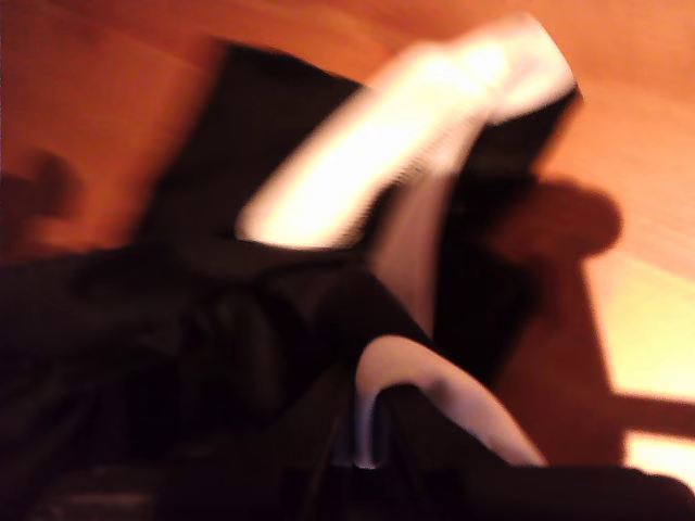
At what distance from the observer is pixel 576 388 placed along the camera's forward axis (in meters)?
0.183

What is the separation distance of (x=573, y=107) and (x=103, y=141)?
0.938ft

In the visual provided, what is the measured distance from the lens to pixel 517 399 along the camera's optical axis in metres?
0.191

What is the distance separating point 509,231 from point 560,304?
3.5 cm

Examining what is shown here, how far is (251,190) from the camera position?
0.266 metres

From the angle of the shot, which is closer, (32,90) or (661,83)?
(661,83)

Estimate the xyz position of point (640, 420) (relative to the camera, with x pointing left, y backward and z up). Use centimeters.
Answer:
(-9.9, -17.3, -5.6)

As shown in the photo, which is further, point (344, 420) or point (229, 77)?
point (229, 77)

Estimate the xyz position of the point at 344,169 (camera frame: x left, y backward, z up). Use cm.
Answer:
(0.4, -21.4, 4.0)

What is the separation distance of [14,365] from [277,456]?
0.494 ft

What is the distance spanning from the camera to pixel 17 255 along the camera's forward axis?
344 millimetres

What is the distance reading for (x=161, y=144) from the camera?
0.305 meters

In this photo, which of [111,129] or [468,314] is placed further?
[111,129]

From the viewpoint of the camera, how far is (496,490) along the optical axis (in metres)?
0.054

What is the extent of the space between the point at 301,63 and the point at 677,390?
230mm

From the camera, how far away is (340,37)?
0.866 feet

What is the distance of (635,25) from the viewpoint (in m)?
0.202
